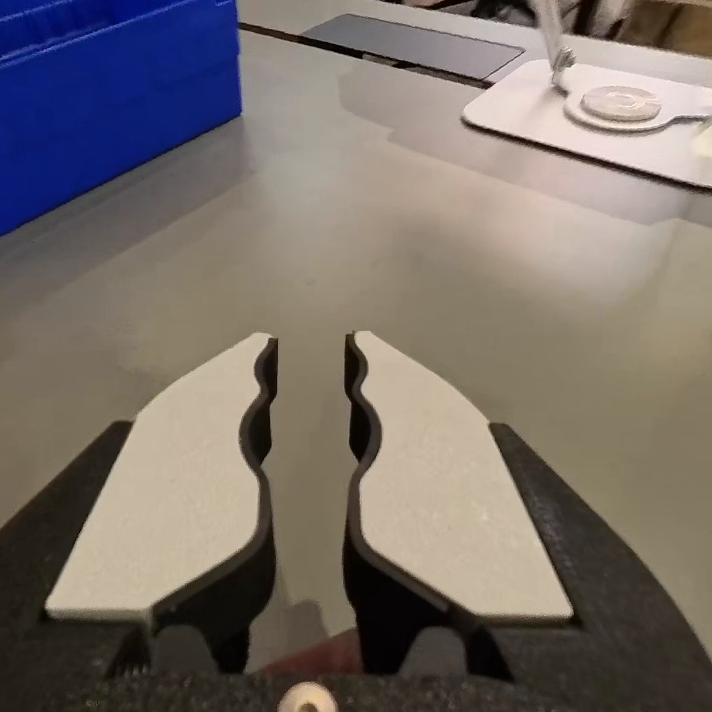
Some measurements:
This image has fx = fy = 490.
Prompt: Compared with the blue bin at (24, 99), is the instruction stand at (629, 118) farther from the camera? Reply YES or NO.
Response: YES.

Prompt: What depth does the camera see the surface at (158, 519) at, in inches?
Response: It's about 2.8 in away.

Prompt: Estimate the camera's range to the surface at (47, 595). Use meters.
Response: Close to 0.059 m.

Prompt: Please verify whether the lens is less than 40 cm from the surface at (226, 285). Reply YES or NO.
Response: YES.

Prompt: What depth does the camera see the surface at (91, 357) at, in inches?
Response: That's 10.9 in.

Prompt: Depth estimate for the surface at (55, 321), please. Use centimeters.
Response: Its depth is about 29.5 cm.

